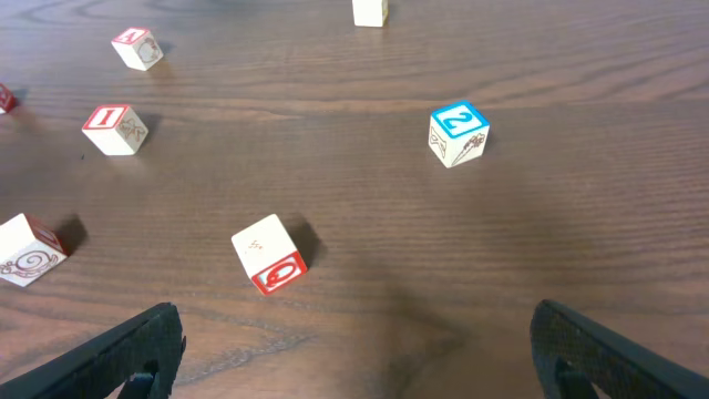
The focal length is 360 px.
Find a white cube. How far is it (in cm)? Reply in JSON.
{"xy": [459, 129], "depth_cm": 23.8}
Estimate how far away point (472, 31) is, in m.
0.36
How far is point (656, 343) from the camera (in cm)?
18.0
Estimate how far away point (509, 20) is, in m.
0.36
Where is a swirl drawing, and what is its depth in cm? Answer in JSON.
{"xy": [33, 264], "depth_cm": 23.3}
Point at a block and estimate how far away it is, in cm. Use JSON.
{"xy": [267, 251], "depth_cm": 20.5}
